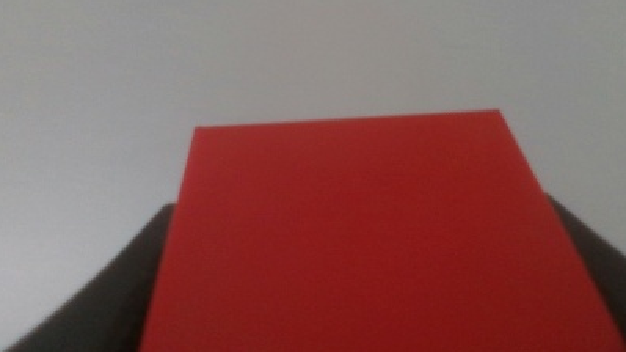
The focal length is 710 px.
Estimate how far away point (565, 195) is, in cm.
20.1
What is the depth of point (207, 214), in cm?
9.6
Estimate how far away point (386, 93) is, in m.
0.18
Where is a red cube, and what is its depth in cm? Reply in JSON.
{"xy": [374, 241], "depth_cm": 8.7}
